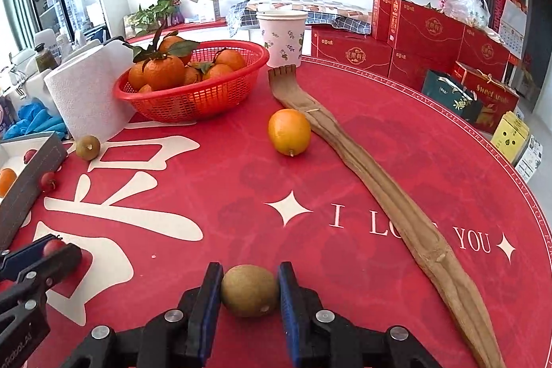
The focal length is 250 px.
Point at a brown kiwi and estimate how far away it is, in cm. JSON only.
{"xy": [250, 289], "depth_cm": 10.1}
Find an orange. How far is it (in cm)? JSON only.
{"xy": [289, 132], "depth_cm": 16.8}
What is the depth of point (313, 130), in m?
0.203
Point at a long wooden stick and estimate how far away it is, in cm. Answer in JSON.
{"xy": [399, 205], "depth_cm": 14.1}
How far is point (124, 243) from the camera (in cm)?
14.9
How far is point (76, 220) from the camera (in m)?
0.166
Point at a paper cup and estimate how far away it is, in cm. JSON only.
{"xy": [282, 39], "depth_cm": 26.9}
